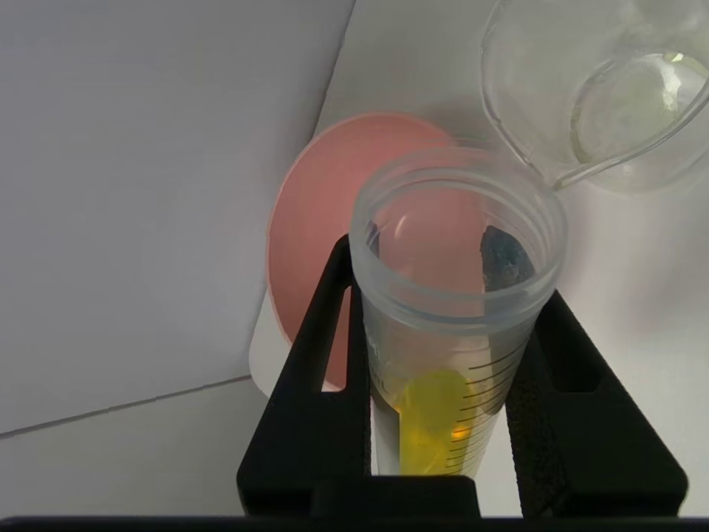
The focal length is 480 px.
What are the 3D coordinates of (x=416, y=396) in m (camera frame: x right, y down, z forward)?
(0.013, 0.026, 0.096)

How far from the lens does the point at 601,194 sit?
24.3 cm

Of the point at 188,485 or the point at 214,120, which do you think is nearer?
the point at 214,120

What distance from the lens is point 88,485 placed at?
0.36m

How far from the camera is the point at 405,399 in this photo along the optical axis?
3.89 inches

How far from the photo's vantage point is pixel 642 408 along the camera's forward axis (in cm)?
23.2

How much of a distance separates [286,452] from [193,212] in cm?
28.2

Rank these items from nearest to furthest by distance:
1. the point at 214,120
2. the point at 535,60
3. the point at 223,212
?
the point at 535,60, the point at 214,120, the point at 223,212

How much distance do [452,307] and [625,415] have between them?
0.03m

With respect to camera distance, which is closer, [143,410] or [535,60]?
[535,60]

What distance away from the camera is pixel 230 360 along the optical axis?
0.42 metres

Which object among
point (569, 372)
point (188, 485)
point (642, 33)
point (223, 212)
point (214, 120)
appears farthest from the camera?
point (188, 485)

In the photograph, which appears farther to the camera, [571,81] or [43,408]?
[43,408]

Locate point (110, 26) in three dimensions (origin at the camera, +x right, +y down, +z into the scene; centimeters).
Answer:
(-12.2, -12.0, 24.5)

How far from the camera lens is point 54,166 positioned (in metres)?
0.26

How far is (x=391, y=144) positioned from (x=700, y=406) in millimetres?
202

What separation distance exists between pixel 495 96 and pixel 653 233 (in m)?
0.12

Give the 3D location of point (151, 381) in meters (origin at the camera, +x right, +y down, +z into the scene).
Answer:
(-0.150, 0.086, 0.364)

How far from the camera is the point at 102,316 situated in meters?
0.31

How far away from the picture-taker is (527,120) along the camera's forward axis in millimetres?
266

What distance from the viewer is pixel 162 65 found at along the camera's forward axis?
0.888 feet

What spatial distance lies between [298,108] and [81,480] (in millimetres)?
311

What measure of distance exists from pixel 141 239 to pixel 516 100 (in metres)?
0.24
